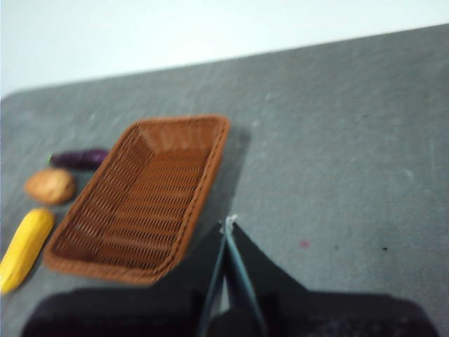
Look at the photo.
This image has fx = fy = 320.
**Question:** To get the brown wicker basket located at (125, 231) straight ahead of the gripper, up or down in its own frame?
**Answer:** Shift down.

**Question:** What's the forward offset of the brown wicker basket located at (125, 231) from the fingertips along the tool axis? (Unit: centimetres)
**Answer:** Looks like 27.5 centimetres.

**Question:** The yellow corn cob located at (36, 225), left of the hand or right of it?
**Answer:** I'm going with left.

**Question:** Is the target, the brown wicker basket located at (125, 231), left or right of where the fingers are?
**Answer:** Easy: left.

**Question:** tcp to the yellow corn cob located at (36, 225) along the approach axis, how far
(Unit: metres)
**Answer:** The yellow corn cob located at (36, 225): 0.293 metres.

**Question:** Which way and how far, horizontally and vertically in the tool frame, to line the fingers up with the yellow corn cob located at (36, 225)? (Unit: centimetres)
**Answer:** It's 28.5 centimetres to the left and 17.7 centimetres down.

